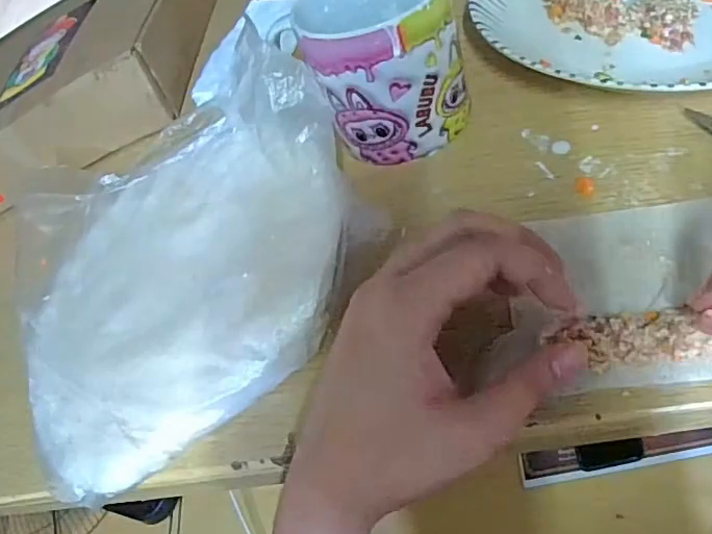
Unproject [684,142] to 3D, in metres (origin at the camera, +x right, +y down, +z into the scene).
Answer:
(0.170, -0.075, 0.311)

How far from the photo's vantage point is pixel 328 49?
0.30 meters

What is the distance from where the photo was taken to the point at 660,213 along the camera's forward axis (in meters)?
0.28

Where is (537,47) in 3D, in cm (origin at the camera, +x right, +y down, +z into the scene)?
(10.5, -14.5, 38.6)

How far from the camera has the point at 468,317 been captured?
28.7cm

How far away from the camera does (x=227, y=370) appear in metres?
0.30

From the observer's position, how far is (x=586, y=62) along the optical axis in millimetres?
369

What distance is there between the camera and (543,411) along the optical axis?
25.8 cm

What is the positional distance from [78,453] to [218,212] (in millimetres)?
148

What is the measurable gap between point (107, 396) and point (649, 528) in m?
0.58

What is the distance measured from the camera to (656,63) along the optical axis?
1.152 feet

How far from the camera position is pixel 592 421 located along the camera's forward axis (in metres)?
0.25

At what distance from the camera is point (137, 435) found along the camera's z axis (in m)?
0.30

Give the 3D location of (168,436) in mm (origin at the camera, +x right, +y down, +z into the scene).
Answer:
(-96, 75, 298)
